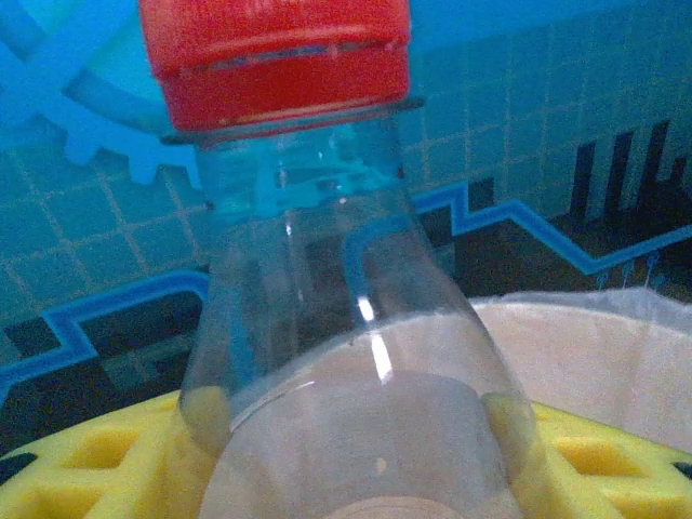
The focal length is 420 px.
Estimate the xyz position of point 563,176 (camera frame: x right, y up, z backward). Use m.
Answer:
(0.201, 0.076, -0.386)

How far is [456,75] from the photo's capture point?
307mm

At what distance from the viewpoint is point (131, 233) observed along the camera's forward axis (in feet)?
0.933

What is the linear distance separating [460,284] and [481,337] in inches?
13.92

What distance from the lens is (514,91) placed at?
1.076 feet

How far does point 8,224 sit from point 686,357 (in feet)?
1.201

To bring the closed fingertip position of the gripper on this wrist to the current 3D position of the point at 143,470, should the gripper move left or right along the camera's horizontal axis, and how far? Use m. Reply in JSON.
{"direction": "left", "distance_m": 0.030}

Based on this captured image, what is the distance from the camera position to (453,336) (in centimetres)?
6.1

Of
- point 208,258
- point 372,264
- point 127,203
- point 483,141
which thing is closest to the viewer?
point 372,264

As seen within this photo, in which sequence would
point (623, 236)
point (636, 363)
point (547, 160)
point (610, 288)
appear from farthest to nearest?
point (610, 288), point (623, 236), point (547, 160), point (636, 363)

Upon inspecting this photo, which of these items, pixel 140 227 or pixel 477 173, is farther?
pixel 477 173

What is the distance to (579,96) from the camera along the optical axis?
34.9cm

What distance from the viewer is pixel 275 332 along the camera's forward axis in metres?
0.057

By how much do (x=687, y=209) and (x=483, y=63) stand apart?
1.090ft

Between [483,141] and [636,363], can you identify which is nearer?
[636,363]

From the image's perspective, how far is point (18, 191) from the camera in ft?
0.824

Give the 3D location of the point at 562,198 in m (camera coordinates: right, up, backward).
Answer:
(0.207, 0.058, -0.399)

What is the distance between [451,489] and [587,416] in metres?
0.212

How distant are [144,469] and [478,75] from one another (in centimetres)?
32.9

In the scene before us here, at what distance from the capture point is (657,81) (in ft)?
1.206

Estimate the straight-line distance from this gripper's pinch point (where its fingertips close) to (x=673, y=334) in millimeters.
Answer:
161

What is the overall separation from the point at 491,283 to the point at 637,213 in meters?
0.181

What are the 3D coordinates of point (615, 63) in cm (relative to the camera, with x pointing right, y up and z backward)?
(22.4, 16.2, -34.5)

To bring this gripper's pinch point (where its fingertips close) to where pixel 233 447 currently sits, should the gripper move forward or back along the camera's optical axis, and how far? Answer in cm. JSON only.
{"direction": "back", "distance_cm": 3.8}

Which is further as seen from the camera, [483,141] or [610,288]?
[610,288]

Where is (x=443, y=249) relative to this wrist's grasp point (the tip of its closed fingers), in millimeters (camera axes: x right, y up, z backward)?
(87, 43, -287)

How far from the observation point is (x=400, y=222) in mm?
63
